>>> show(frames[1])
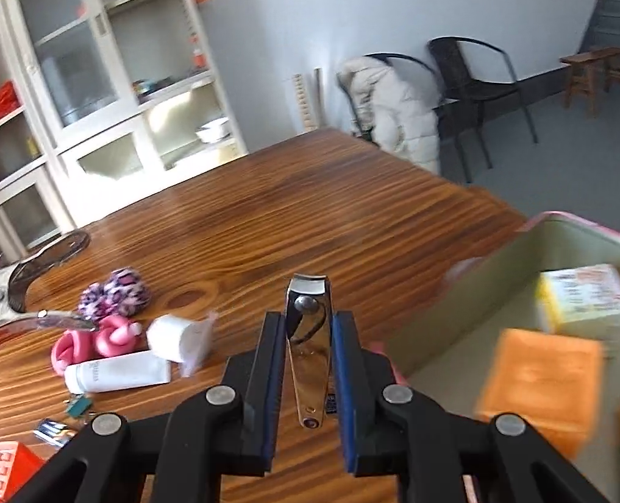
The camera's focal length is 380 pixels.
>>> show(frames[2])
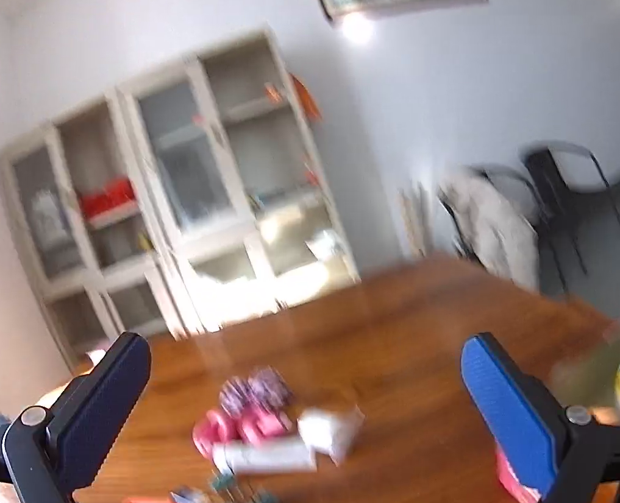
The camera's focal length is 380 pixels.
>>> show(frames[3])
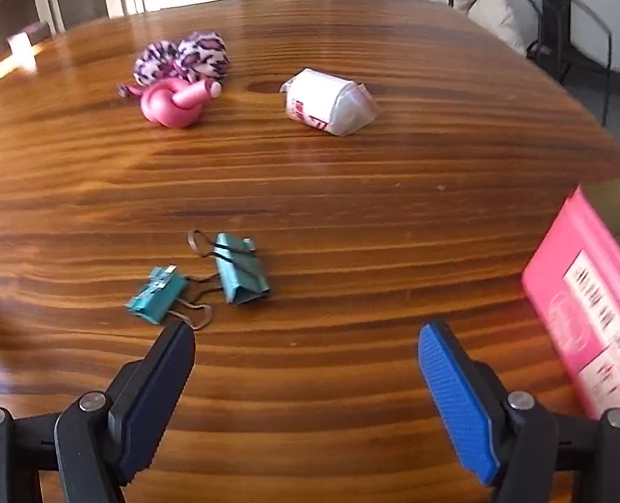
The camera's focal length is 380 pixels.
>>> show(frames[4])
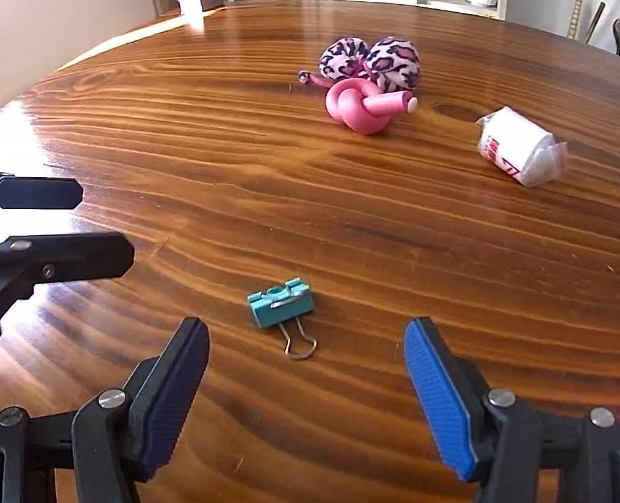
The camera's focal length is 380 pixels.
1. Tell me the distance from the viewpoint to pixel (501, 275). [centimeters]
Approximately 16.4 cm
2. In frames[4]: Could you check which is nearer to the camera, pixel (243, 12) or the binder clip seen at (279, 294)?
The binder clip seen at (279, 294)
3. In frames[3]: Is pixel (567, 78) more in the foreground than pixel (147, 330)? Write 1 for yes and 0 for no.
0
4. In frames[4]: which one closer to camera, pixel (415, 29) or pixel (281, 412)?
Pixel (281, 412)
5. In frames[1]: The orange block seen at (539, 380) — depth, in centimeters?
Approximately 14.2 cm
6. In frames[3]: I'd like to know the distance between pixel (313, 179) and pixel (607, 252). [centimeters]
Approximately 16.1 cm
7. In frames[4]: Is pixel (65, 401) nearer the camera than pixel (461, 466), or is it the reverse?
Pixel (461, 466)
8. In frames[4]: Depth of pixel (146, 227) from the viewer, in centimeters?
Approximately 20.2 cm
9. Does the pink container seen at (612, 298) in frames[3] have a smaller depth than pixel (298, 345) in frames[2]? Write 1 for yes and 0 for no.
1
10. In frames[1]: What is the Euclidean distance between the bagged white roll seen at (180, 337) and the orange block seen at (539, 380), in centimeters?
Approximately 24.5 cm
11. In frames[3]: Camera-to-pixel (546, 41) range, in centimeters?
Approximately 158.1 cm
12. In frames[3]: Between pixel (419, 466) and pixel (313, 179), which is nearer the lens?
Pixel (419, 466)
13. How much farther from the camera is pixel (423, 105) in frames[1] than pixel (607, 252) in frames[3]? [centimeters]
157.6 cm
